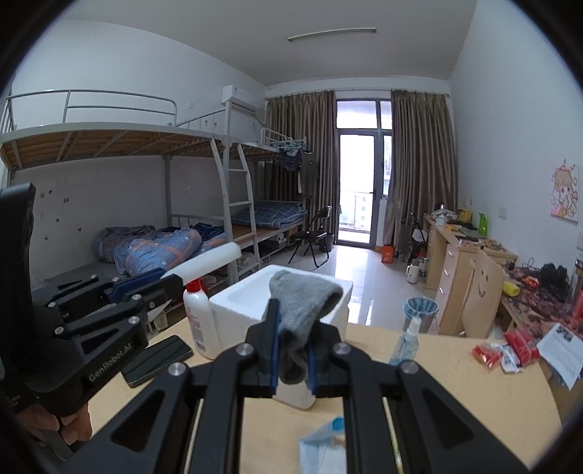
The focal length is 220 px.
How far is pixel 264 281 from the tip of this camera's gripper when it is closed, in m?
0.271

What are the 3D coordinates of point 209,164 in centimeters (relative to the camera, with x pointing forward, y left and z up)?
(280.6, 114.6, 117.2)

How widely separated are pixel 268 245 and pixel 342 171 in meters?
1.743

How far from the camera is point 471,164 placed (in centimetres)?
194.9

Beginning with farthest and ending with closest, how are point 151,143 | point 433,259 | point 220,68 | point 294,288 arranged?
point 220,68
point 433,259
point 151,143
point 294,288

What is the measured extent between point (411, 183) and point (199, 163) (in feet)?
9.909

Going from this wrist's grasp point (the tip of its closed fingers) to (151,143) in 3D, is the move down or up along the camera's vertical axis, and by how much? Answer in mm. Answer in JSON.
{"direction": "up", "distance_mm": 891}

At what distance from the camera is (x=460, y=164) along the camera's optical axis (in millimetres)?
2359

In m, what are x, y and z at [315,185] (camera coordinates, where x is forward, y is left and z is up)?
(3.518, -0.375, 1.017)

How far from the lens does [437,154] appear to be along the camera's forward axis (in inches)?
102.98

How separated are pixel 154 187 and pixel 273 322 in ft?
8.542

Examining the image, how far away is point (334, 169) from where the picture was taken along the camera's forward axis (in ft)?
11.207

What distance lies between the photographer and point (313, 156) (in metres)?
3.332

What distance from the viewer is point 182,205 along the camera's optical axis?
98.43 inches

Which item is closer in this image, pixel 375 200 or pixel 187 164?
pixel 187 164

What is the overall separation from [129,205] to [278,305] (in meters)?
2.442

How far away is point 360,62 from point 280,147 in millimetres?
1963

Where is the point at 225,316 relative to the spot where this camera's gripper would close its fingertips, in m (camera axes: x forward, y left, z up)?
(0.158, 0.092, -0.056)

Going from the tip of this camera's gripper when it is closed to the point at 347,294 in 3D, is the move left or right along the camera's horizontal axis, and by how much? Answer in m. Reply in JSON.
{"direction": "right", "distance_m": 0.083}

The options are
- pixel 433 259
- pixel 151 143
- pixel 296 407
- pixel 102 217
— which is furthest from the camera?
pixel 433 259

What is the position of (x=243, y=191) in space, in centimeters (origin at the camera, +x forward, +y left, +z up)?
(353.7, 79.8, 93.6)

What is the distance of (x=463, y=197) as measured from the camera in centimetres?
232.2

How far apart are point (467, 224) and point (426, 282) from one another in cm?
83.4

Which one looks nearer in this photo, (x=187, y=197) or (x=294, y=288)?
(x=294, y=288)

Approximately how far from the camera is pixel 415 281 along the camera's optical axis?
2286mm

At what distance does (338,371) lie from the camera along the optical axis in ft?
0.215

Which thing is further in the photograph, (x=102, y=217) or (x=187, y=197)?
(x=187, y=197)
